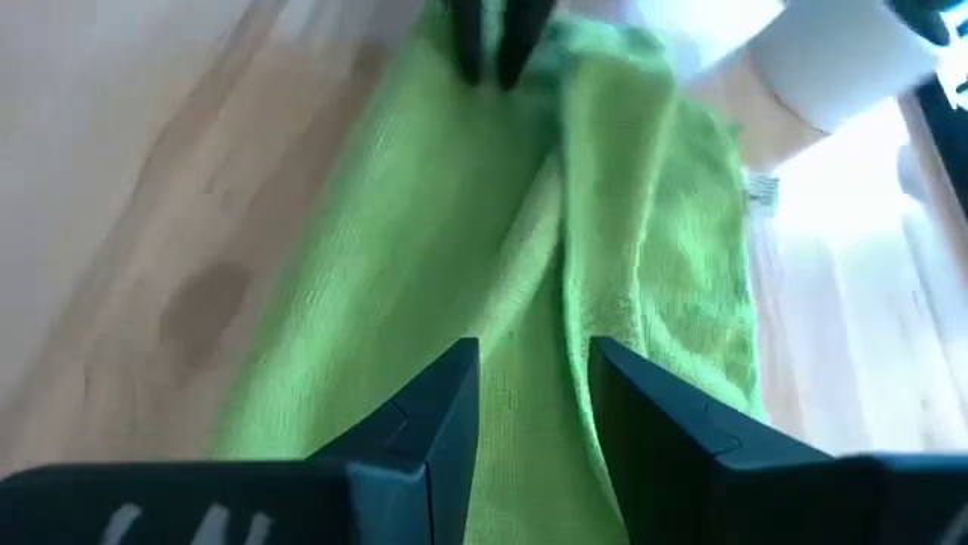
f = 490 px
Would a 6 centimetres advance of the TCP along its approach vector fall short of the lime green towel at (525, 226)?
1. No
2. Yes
2
